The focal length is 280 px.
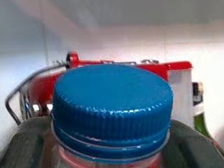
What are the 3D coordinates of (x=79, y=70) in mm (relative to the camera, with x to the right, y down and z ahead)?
(-9, -4, 82)

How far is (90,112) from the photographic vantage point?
6.0 cm

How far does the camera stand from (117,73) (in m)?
0.081

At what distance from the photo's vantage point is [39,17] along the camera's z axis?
56.2cm

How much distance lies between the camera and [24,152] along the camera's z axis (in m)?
0.066

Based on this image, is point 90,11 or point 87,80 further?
point 90,11

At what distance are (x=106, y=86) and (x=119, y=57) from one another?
563mm

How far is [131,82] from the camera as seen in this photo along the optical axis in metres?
0.075

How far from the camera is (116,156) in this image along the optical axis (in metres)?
0.063

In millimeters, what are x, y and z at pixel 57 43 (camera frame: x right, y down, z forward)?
(-113, -82, 575)

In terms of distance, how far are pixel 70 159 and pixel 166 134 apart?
0.025 meters

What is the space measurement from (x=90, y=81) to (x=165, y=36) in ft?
2.076

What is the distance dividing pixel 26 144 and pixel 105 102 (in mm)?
23

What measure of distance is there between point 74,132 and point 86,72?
0.022m

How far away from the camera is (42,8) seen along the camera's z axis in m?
0.565

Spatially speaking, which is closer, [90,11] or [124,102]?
[124,102]

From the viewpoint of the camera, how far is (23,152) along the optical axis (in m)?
0.066

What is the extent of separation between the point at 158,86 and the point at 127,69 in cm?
1.3

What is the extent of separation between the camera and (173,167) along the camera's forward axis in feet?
0.233

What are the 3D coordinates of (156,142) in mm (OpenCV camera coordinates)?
(10, 14, 67)
